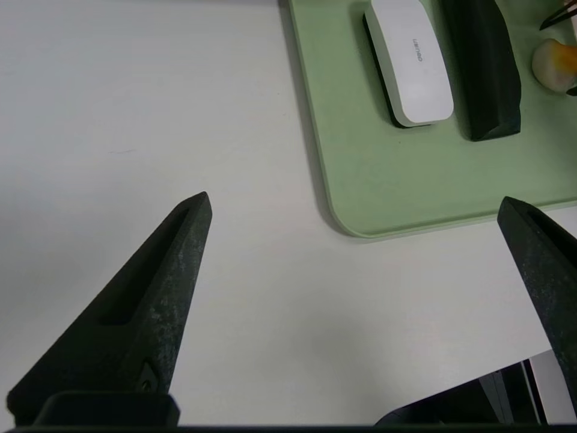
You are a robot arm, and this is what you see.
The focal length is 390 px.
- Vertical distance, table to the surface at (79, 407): 226 mm.
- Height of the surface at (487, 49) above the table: 39 mm.
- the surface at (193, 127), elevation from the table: 0 mm.
